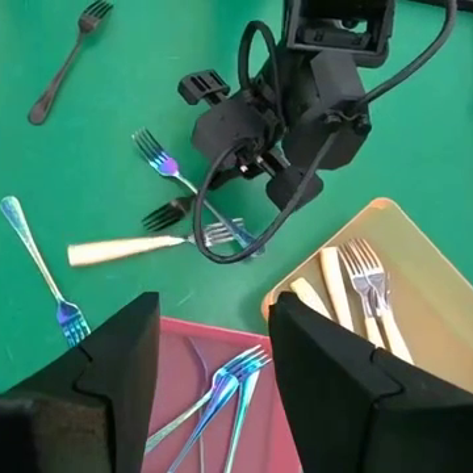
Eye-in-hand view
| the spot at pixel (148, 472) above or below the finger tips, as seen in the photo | below |
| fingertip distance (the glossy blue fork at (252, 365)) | 38 cm |
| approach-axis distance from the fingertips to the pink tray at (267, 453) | 24 cm |
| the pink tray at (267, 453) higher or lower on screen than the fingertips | lower |
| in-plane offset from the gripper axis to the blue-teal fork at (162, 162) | left 3 cm, down 4 cm |
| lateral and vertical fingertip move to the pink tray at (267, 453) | right 9 cm, down 31 cm |
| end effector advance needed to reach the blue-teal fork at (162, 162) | 42 cm |
